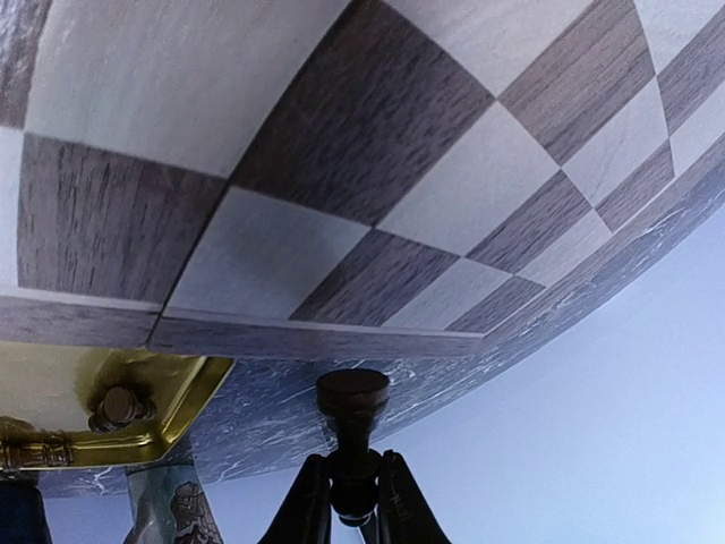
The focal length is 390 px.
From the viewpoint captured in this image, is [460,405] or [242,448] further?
[460,405]

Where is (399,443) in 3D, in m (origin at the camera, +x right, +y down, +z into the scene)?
(0.088, 0.317, 0.671)

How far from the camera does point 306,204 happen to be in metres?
0.06

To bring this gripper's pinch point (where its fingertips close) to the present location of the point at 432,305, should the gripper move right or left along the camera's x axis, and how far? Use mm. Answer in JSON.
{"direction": "right", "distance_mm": 22}

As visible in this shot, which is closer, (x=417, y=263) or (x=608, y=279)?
(x=417, y=263)

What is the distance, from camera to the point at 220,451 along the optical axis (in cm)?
31.5

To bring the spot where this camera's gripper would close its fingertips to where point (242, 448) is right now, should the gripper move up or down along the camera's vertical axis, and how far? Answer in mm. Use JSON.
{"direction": "down", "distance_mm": 111}

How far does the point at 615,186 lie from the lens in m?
0.09

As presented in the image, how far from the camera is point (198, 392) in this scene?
0.15 meters

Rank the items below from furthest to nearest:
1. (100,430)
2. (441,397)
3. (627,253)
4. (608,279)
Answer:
1. (441,397)
2. (608,279)
3. (627,253)
4. (100,430)

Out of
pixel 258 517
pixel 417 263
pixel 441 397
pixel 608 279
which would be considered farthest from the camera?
pixel 258 517

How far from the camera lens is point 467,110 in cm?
5.3

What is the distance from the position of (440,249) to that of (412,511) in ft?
0.18

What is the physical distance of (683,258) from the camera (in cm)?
37.9

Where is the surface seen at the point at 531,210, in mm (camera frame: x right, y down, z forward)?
(41, -14, 82)

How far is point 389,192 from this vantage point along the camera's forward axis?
0.06 metres

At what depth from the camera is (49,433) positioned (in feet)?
0.52

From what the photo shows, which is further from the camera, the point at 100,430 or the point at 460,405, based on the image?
the point at 460,405

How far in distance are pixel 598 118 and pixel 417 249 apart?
0.05m

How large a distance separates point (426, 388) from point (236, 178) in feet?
1.21

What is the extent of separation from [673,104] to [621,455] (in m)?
0.54

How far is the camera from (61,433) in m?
0.16

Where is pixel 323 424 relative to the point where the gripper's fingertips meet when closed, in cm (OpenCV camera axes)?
(-2.8, 9.3, 25.8)

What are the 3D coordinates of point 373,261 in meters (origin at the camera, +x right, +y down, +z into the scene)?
(0.004, -0.002, 0.077)

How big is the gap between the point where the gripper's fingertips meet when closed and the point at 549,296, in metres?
0.10

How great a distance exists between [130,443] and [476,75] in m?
0.27

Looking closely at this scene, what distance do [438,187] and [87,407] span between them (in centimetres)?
18.1
